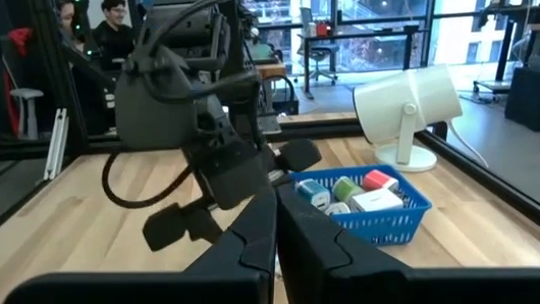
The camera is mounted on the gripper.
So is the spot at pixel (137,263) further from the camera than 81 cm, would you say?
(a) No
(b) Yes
(a) No

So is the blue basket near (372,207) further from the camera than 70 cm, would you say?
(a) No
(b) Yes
(a) No

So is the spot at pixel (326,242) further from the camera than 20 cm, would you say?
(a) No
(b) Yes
(a) No

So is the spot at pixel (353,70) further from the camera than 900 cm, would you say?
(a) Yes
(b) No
(b) No

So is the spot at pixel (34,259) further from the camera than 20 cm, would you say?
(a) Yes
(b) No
(a) Yes

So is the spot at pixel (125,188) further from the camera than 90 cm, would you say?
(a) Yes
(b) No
(b) No

